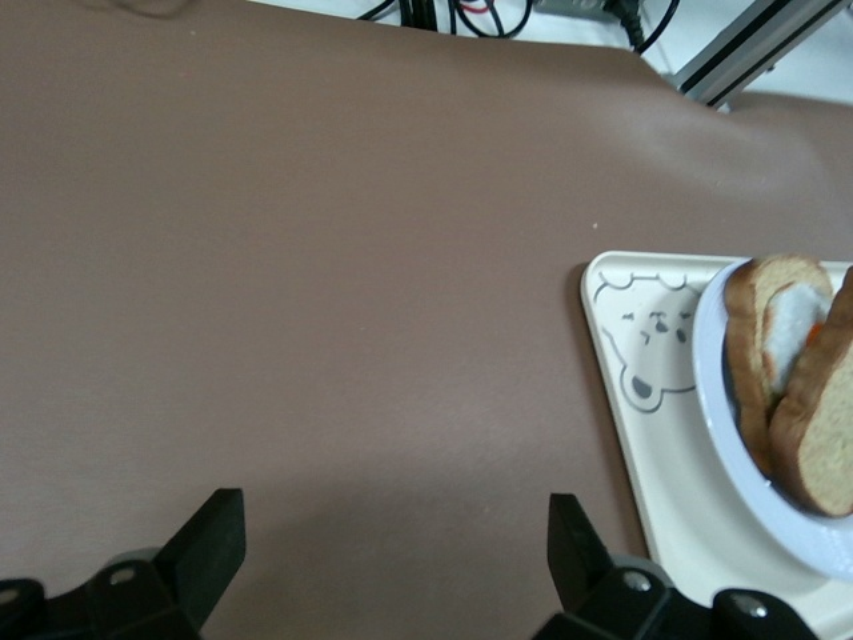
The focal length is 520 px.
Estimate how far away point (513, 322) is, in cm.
32.5
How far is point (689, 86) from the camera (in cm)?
47.6
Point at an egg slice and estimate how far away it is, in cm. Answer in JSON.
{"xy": [797, 307], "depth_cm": 35.1}
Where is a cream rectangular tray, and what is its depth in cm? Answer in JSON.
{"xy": [707, 539], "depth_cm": 32.2}
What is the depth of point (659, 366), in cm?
35.9
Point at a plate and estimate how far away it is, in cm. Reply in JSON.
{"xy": [819, 540], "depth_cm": 33.2}
